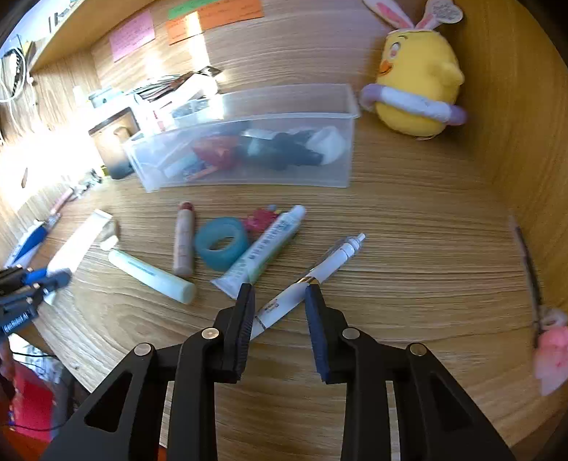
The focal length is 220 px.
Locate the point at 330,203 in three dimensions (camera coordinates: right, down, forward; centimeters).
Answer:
(4.1, -2.4, 19.4)

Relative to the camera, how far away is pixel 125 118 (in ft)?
0.885

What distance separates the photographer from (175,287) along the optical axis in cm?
13.2

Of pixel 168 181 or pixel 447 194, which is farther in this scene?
pixel 168 181

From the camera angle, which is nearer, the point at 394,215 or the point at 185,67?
the point at 394,215

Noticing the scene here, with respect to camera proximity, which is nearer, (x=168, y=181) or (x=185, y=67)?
(x=168, y=181)

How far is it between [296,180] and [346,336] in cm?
16.6

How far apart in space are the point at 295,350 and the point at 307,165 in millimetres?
152

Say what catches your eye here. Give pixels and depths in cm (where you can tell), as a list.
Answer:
- yellow plush chick (414, 80): 19.6 cm
- clear plastic bin (245, 169)
- tape roll (221, 243)

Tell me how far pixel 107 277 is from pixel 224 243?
0.127 metres

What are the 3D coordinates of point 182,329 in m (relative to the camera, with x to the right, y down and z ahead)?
(-0.066, 0.064, 0.125)

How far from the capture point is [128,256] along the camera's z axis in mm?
159

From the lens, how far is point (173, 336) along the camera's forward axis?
4.79 inches

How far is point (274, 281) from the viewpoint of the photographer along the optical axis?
0.145 meters

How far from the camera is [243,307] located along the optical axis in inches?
3.62

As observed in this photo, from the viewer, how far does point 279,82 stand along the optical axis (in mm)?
367

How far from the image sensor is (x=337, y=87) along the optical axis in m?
0.258

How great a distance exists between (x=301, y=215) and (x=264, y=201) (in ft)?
0.170
